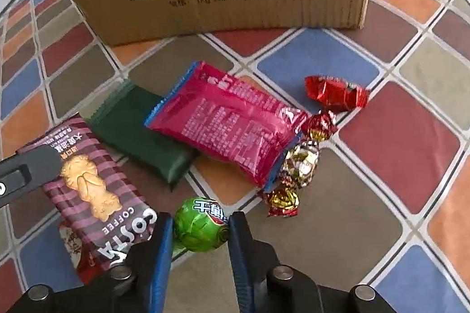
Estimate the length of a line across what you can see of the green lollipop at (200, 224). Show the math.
True size ~ 2.4 cm
Edges: (200, 197), (200, 252)
Apparent size = 252 - 197 = 55 px
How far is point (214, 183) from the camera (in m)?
0.155
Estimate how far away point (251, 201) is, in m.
0.144
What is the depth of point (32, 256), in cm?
16.3
